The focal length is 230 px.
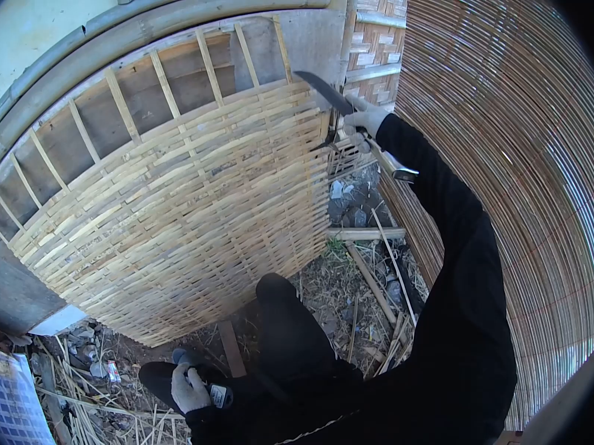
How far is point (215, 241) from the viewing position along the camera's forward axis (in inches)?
25.37

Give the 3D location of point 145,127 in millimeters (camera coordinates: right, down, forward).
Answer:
(-354, -227, 418)

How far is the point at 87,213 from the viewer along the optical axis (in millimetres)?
357

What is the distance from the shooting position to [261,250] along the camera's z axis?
0.800 meters

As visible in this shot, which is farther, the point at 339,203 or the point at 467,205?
the point at 339,203

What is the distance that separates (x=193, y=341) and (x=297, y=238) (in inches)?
25.81

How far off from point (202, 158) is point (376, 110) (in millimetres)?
393

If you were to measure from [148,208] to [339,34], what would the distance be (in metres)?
0.734

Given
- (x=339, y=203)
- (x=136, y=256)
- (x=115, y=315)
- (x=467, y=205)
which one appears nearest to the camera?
(x=467, y=205)

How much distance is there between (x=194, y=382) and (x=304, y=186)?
65.5 cm

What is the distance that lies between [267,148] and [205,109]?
0.202 metres

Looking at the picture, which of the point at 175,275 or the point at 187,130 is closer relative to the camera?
the point at 187,130

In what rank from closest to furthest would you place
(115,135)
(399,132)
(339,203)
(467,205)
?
(467,205), (399,132), (115,135), (339,203)

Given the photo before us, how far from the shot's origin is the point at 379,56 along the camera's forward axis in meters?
0.756

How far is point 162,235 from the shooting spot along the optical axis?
0.524 meters

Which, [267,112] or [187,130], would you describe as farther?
[267,112]

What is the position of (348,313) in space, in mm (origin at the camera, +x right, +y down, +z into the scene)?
(245, 423, 989)

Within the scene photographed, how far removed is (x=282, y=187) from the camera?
69.1cm

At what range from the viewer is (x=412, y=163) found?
33.6 centimetres

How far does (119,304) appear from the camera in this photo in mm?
544

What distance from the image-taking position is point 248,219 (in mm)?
683

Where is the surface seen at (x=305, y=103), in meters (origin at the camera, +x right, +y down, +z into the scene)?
(0.028, -0.333, 0.580)

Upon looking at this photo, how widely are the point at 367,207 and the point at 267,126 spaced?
809 mm
